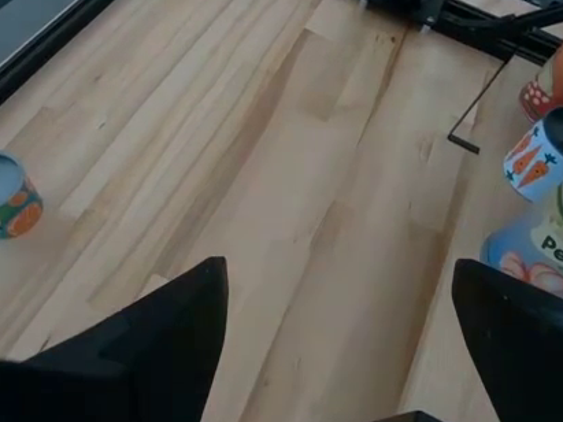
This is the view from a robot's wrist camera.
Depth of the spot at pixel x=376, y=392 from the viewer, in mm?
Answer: 427 millimeters
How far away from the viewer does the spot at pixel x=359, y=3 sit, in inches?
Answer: 27.9 inches
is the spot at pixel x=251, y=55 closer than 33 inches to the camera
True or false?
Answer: true
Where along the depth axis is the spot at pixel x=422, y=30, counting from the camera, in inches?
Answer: 27.5 inches
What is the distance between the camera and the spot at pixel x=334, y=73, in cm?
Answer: 62.3 centimeters
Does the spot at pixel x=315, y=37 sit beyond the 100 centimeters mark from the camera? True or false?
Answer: false
